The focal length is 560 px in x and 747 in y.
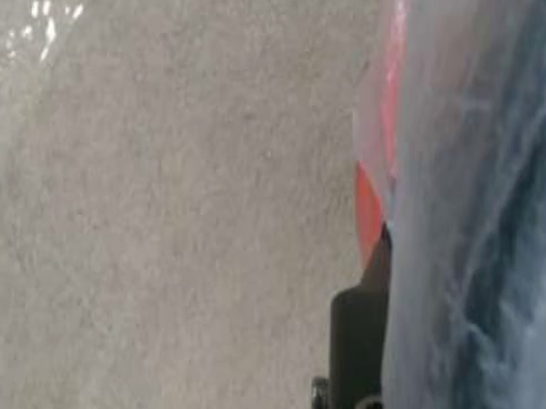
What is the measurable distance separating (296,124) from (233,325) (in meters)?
0.13

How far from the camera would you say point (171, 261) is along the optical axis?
42.5cm

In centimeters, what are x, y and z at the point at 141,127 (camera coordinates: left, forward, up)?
(9.7, 43.9, 4.2)

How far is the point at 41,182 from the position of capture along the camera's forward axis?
43.8 centimetres

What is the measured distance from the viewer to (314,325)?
1.388 ft

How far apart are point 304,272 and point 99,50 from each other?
0.20 metres

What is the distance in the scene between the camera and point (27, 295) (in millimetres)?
428

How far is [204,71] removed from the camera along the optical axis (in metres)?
0.44

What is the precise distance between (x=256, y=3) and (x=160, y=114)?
0.10 m

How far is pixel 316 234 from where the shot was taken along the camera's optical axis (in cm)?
43.3

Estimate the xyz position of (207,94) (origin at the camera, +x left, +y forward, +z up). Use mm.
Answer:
(48, 440, 62)

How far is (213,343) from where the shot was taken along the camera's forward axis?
1.375 ft

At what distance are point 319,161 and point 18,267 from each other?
23.0 cm

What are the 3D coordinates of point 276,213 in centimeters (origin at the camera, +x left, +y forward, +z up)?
(-0.4, 43.2, -0.5)

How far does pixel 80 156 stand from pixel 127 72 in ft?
0.20

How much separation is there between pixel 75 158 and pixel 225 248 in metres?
0.12

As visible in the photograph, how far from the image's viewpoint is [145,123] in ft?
1.44

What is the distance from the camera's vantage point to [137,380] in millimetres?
415
